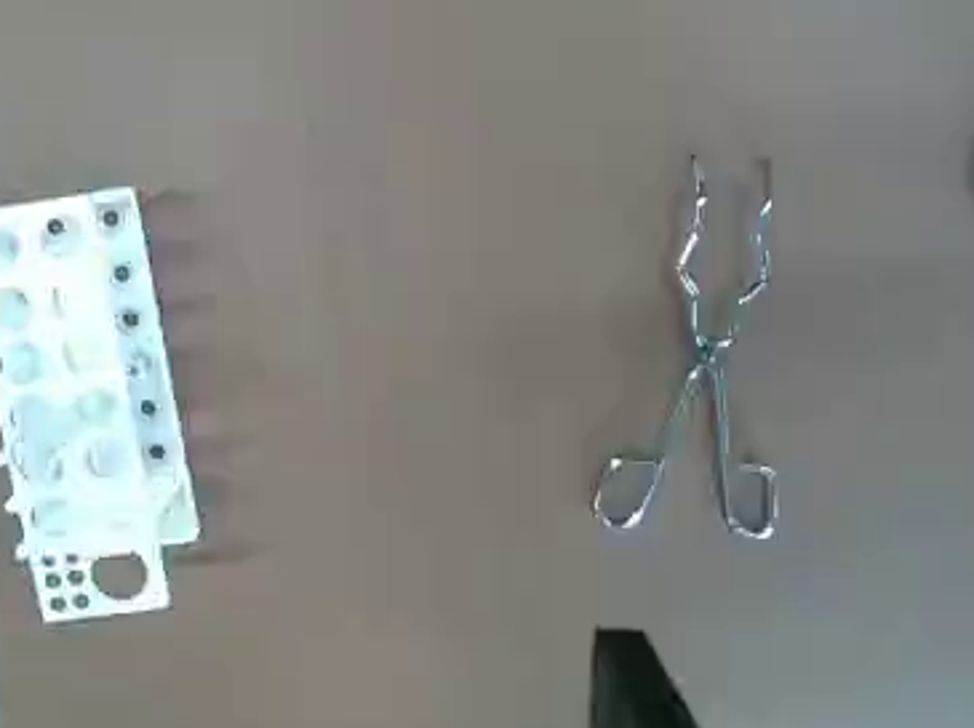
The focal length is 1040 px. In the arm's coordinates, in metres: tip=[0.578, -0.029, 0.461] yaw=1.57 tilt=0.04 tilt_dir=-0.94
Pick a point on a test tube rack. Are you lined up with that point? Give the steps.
Test tube rack: pixel (81, 409)
Where the gripper would land: (370, 278)
Error right in the picture ≈ -0.148 m
Error up in the picture ≈ -0.057 m
Picture right, in the arm's axes = (cos(yaw), sin(yaw)) = (cos(1.57), sin(1.57)) = (0.001, 1.000)
Picture up, in the arm's axes = (-sin(yaw), cos(yaw)) = (-1.000, 0.001)
Move = error right × picture right + error up × picture up = -0.148 × (0.001, 1.000) + (-0.057) × (-1.000, 0.001) = (0.057, -0.148) m
Goal = tip + move = (0.578, -0.029) + (0.057, -0.148) = (0.635, -0.177) m
Distance to move = √(0.057² + (-0.148)²) = 0.159 m
Lined up (within 0.02 m)? 0.159 ≥ 0.02, so no
